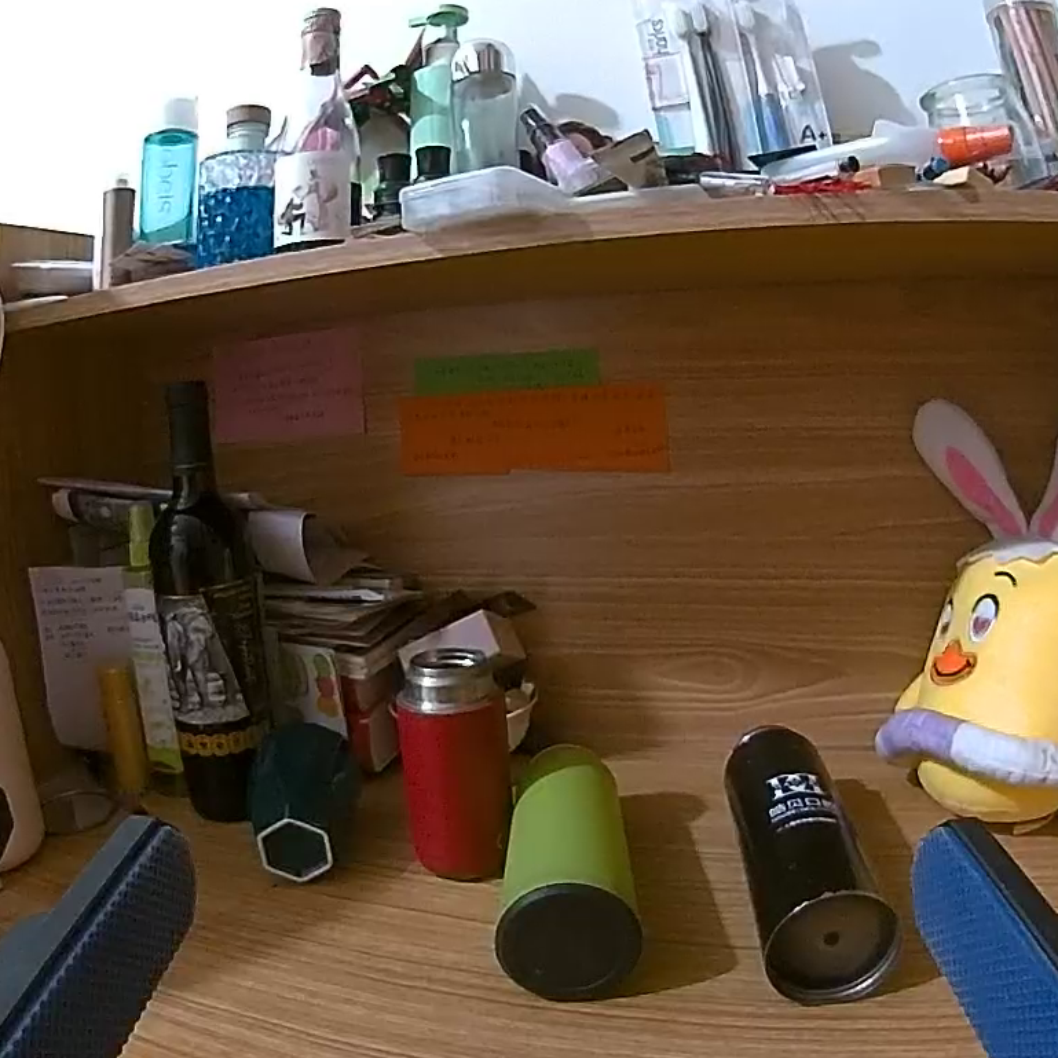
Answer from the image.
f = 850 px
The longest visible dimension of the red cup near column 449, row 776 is 13.6 centimetres.
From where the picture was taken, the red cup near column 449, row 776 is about 45.4 centimetres away.
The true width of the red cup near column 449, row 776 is 5.9 centimetres.
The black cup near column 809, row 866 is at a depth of 35.4 centimetres.
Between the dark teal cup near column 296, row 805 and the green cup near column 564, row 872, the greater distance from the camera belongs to the dark teal cup.
